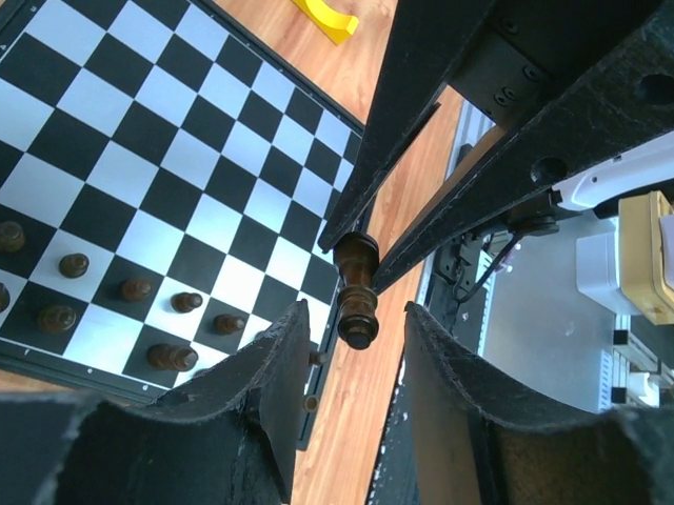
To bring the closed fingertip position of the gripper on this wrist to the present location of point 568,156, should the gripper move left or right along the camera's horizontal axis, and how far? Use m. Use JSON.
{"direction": "right", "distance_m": 0.050}

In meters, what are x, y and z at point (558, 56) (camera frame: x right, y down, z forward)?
(0.057, -0.051, 0.115)

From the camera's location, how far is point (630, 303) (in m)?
0.751

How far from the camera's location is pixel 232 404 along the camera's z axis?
0.069 m

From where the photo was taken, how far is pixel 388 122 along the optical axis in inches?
4.97

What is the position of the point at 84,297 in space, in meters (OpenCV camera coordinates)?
(-0.159, 0.028, 0.294)

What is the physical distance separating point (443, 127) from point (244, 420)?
58.5 cm

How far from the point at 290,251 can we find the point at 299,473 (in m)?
0.190

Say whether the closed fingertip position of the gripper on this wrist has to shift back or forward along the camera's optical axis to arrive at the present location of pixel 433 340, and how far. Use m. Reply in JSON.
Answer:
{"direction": "back", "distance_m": 0.042}

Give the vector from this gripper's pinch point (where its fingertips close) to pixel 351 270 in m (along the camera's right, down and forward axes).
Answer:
(-0.001, -0.012, 0.010)

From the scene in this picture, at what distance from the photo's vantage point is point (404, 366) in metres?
0.483

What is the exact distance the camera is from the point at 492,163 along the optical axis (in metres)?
0.118

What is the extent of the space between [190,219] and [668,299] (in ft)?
2.390

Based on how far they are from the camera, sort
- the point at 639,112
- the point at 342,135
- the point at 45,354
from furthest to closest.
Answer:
the point at 342,135 > the point at 45,354 > the point at 639,112

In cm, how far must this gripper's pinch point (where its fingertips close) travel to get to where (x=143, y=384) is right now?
21.8

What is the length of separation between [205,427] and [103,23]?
0.366 meters

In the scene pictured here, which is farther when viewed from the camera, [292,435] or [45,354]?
[45,354]

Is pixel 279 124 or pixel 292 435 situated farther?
pixel 279 124

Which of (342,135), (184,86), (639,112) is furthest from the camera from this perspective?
(342,135)

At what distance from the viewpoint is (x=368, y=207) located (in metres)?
0.466

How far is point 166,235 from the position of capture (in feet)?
1.091

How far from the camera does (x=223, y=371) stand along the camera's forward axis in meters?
0.089

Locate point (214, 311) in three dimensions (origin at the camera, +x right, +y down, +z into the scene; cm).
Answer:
(-9.1, 4.4, 34.4)

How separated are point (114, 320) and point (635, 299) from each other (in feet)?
2.499

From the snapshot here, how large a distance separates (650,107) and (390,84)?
0.060m

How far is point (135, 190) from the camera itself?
1.063 ft

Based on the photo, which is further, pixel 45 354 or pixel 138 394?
pixel 138 394
